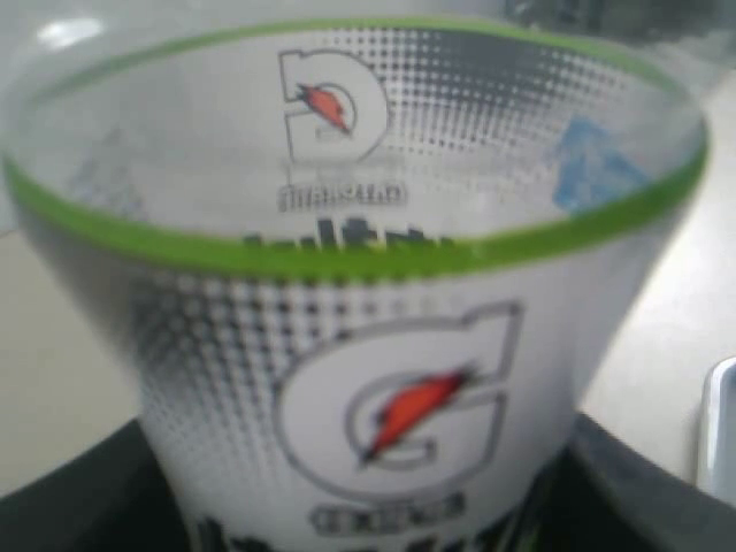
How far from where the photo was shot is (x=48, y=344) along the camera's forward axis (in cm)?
22.2

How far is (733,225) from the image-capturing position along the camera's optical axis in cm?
31.6

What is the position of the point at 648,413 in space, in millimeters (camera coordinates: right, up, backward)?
(99, -57, -200)

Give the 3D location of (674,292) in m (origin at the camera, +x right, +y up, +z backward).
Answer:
(0.141, -0.019, -0.261)

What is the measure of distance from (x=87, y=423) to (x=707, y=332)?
0.787ft

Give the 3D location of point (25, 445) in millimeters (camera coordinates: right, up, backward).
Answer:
(-108, -62, -182)

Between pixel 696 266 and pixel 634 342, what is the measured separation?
77 millimetres

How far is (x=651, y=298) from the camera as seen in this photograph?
25.7 cm

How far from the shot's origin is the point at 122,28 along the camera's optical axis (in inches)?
13.04

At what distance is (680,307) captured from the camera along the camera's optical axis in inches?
9.91

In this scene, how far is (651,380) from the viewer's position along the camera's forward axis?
213mm

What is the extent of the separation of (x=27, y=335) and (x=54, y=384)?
1.37 inches

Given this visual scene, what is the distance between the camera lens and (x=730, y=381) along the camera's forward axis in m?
0.20

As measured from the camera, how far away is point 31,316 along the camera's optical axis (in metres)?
0.24

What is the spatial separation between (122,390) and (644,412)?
0.18 m

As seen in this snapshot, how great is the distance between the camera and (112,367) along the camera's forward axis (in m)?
0.21

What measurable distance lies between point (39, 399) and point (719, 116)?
518mm
